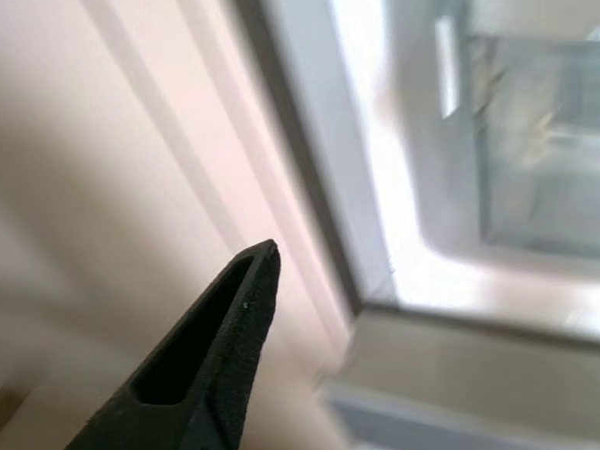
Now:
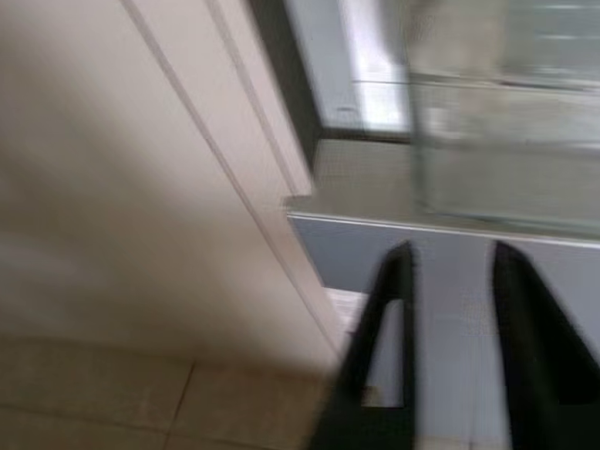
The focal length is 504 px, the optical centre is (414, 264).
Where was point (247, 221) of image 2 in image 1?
[290, 358]
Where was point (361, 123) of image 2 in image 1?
[397, 303]
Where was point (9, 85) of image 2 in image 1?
[98, 232]
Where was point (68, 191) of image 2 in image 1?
[135, 312]
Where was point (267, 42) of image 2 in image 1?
[316, 225]
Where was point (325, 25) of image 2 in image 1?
[365, 225]
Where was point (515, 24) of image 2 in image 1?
[549, 235]
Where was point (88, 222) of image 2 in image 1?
[149, 338]
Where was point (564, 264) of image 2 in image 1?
out of view
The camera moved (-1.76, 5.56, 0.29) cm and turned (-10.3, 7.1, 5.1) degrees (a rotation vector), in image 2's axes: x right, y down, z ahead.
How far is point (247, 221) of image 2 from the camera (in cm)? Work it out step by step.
In image 1: (290, 358)
Lens distortion: small
Corrected for the turn = (290, 358) rotated by (10.3, -7.1, -5.1) degrees = (230, 282)
Disparity in y = 282 - 221 = 61 px
Pixels from centre = 282 - 264 = 18 px
Depth = (focal length * move down - pixels from centre * move ahead) / disparity = (504 * 5.56 - 18 * 0.29) / 61 = (2802.24 - 5.22) / 61 = 2797.02 / 61 = 45.9 cm
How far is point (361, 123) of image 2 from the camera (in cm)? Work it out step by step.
In image 1: (397, 303)
Lens distortion: small
Corrected for the turn = (397, 303) rotated by (10.3, -7.1, -5.1) degrees = (333, 216)
Disparity in y = 216 - 123 = 93 px
Pixels from centre = 216 - 264 = -48 px
Depth = (focal length * move down - pixels from centre * move ahead) / disparity = (504 * 5.56 - (-48) * 0.29) / 93 = (2802.24 - (-13.92)) / 93 = 2816.16 / 93 = 30.3 cm
